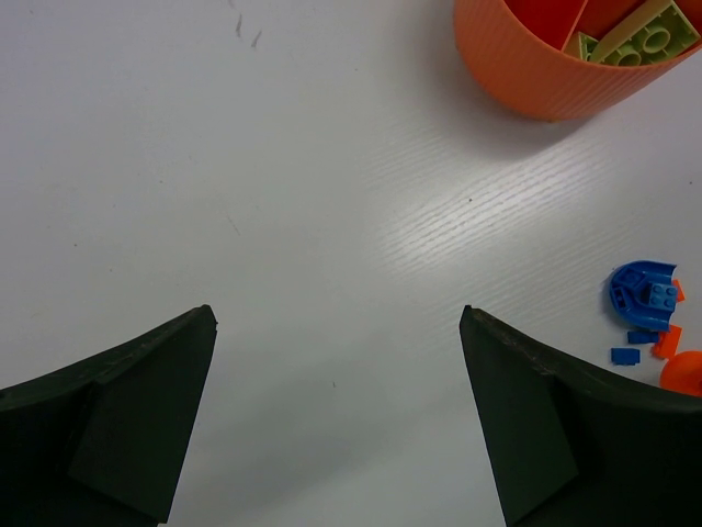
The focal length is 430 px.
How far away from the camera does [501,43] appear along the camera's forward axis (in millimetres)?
244

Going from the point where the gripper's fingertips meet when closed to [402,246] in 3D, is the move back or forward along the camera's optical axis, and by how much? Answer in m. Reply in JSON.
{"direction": "forward", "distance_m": 0.160}

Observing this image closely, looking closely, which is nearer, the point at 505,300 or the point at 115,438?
the point at 115,438

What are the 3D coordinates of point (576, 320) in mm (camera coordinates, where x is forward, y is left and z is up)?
(305, -158, -40)

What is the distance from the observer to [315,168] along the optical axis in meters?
0.314

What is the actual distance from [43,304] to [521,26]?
1.179ft

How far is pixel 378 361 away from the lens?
0.304 meters

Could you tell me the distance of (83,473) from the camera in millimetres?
79

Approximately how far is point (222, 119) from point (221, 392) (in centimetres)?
19.9

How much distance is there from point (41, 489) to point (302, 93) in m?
0.297

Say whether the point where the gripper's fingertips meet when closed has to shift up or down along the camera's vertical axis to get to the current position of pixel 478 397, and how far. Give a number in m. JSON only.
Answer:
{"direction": "down", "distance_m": 0.022}

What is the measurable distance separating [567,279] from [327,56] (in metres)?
0.240

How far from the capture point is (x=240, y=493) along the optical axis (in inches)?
11.76

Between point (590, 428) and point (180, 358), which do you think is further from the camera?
point (180, 358)

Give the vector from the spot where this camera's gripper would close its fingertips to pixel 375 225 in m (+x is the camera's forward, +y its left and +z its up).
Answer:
(0.161, -0.022, 0.046)

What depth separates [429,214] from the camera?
0.311 metres

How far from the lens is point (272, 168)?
0.314 meters

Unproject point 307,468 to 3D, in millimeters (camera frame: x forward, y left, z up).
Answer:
(300, 33, -143)

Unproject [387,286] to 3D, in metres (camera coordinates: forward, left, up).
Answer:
(0.308, -0.023, -0.016)

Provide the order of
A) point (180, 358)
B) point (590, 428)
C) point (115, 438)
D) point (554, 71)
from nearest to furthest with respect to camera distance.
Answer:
point (590, 428), point (115, 438), point (180, 358), point (554, 71)

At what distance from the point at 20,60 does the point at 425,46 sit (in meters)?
0.304

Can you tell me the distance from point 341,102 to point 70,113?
0.664ft

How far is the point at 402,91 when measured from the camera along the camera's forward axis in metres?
0.317

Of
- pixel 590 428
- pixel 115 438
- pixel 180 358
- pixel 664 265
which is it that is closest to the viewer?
pixel 590 428

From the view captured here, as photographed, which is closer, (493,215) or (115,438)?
(115,438)

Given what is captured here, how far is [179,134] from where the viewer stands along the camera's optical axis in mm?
316

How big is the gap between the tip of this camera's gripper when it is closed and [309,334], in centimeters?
16.2
